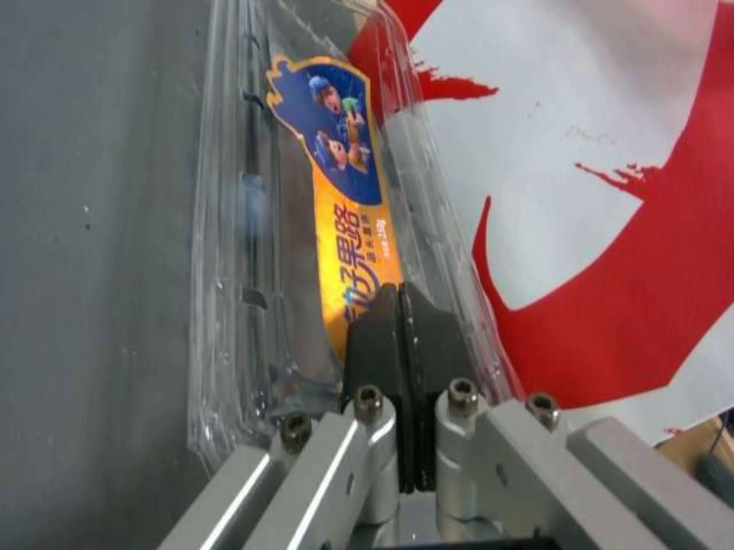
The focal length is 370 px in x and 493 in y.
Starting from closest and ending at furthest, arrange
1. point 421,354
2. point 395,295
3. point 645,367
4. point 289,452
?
1. point 289,452
2. point 421,354
3. point 395,295
4. point 645,367

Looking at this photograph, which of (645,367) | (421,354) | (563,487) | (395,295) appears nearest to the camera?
(563,487)

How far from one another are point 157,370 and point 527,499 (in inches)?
3.77

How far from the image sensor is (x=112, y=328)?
9.9 centimetres

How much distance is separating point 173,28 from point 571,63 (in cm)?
19.7

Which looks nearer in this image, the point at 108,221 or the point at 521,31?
the point at 108,221

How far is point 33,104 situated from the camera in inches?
4.41

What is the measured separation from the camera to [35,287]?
0.092 meters

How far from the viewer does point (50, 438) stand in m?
0.081

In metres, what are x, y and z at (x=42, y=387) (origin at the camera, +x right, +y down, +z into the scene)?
(-0.073, 0.018, 0.084)

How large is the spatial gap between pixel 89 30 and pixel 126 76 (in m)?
0.018

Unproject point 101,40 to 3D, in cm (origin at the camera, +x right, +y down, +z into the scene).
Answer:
(-10.0, -7.0, 14.0)

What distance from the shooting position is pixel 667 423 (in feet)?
0.568

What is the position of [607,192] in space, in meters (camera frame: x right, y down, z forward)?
(0.120, -0.033, 0.180)

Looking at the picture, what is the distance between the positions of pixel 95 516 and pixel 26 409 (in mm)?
23

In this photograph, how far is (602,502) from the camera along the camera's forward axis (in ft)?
0.215

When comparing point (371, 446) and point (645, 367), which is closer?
point (371, 446)

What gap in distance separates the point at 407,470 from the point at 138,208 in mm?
105

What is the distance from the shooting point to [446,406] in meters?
0.098

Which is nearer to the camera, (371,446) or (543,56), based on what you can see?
(371,446)

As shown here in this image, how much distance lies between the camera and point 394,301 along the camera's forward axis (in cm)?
13.9

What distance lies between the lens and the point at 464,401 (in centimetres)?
9.4
